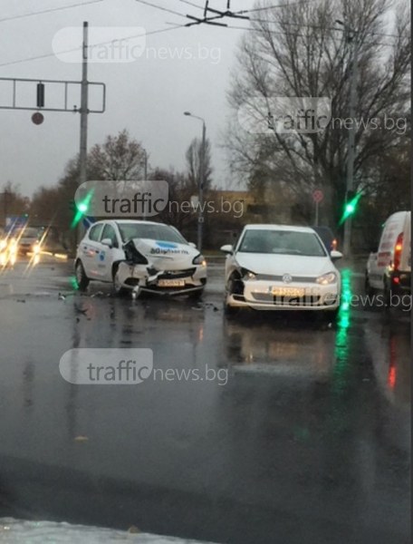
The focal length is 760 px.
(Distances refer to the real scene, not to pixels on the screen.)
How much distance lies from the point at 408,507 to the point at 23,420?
309cm

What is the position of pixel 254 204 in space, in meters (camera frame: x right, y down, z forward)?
(2.40, -3.41, 38.41)

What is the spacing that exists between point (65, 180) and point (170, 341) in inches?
1403

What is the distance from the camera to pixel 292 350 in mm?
9195

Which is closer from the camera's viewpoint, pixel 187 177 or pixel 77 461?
pixel 77 461

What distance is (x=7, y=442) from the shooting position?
5.38 m

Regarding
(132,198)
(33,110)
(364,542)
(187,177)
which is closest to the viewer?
(364,542)

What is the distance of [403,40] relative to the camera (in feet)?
98.0

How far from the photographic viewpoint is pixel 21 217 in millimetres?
57875

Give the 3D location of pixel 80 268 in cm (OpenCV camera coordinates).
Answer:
(-282, -7, 1700)

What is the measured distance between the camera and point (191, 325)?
1111 centimetres

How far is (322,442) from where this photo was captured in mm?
5445

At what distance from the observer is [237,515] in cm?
413

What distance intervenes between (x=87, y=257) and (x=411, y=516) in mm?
13179

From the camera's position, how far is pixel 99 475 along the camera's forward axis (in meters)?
4.74

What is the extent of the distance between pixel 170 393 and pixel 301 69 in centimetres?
3018

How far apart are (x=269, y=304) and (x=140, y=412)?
543 centimetres

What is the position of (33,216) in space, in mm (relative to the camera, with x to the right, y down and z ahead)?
(-13700, -4423, 60375)

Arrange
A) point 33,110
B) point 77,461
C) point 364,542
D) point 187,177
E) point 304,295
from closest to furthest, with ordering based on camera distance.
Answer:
point 364,542 < point 77,461 < point 304,295 < point 33,110 < point 187,177

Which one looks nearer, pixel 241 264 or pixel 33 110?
pixel 241 264

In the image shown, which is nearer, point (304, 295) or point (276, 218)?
point (304, 295)

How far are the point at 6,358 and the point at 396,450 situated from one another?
4.72 meters

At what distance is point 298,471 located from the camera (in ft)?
15.9
